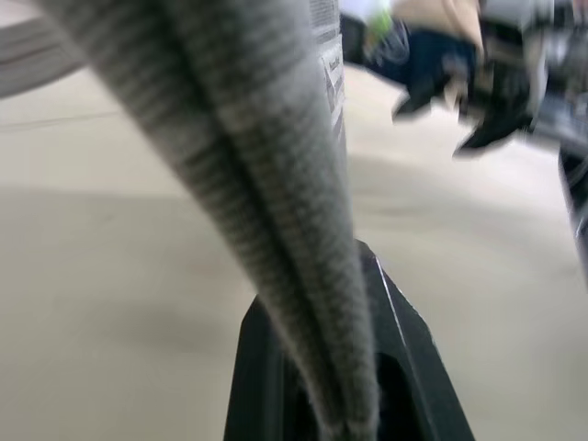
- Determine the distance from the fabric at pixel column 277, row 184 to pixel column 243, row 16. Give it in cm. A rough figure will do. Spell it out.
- Two centimetres
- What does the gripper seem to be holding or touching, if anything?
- Grey woven fabric
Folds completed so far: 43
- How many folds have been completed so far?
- 43 folds
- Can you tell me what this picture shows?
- A close-up of a grey woven fabric strip in front of a black gripper, above a pale surface with blurry dark objects in the background.
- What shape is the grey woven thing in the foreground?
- A long strip, narrowing downward
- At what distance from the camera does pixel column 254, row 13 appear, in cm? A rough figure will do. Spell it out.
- Four centimetres
